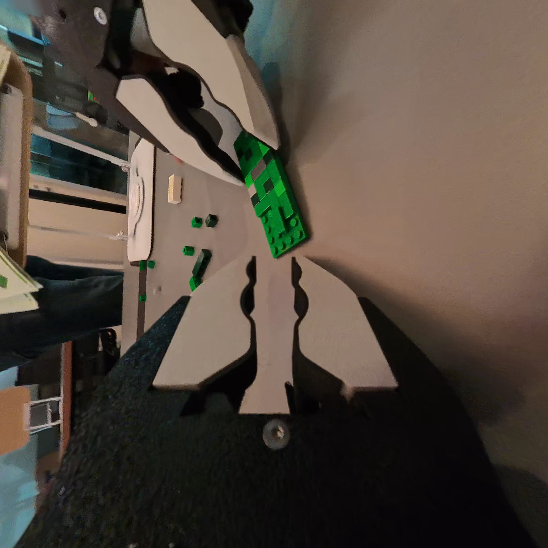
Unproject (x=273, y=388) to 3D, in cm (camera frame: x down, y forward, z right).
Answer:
(8.0, 16.1, 0.0)

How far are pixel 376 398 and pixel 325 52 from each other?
18.1cm

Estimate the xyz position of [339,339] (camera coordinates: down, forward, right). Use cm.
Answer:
(2.2, 7.7, 2.2)

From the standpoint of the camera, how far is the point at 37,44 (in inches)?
111.83

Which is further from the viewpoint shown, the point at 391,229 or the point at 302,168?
the point at 302,168

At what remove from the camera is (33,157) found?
3013 millimetres

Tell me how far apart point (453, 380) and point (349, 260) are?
6.5cm

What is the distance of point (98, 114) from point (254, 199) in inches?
132.55

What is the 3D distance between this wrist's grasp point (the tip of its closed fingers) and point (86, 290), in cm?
104.2

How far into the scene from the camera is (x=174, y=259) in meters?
0.305

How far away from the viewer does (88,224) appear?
3.091 metres

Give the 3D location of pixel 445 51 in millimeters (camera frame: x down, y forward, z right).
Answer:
(-91, 94, 70)

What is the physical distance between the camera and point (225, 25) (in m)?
0.108

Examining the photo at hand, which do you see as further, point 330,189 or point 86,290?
point 86,290

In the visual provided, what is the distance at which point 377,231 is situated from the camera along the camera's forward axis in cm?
11.2

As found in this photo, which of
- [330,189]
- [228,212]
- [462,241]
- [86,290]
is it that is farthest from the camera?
[86,290]

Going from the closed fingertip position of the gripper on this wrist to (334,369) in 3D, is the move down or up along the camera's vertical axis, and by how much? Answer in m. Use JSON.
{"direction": "down", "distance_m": 0.037}

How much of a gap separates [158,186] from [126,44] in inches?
9.72

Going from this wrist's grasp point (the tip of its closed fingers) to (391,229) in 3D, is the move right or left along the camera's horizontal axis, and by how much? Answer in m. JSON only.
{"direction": "right", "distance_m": 0.054}

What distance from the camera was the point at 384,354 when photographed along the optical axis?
0.236 feet

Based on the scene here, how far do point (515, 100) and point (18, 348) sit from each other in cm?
127.7

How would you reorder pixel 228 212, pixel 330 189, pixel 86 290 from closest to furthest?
pixel 330 189, pixel 228 212, pixel 86 290

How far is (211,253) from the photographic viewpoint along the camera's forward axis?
0.758 ft

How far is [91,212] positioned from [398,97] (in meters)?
4.014

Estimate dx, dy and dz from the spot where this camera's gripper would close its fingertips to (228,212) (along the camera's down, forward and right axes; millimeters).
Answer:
(-48, 66, -42)

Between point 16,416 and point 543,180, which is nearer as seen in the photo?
point 543,180

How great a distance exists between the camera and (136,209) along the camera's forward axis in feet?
1.366
